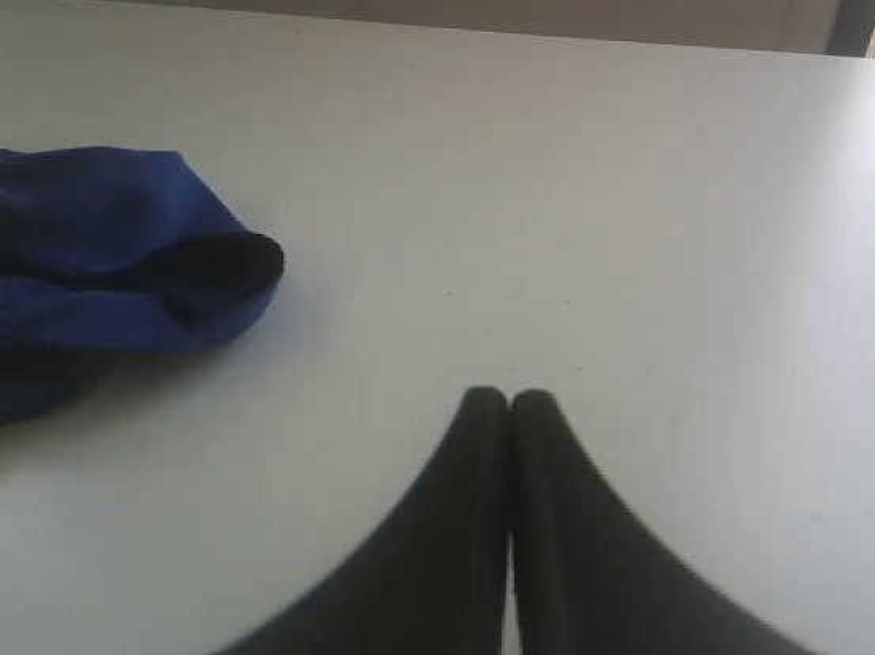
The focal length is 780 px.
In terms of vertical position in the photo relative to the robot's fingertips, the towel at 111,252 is further up.
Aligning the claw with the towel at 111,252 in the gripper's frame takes 19.1cm to the left and 6.3cm down.
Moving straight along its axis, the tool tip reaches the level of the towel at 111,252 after 26.2cm.
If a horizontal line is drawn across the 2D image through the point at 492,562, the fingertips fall above it.
